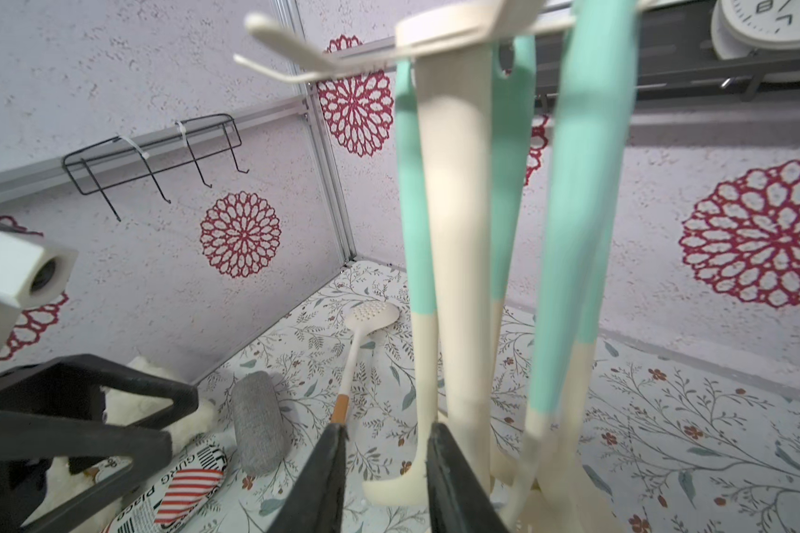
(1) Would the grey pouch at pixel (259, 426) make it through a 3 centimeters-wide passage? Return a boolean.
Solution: False
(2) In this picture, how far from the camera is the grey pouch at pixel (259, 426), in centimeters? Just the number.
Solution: 43.3
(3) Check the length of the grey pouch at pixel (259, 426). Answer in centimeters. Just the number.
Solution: 15.2
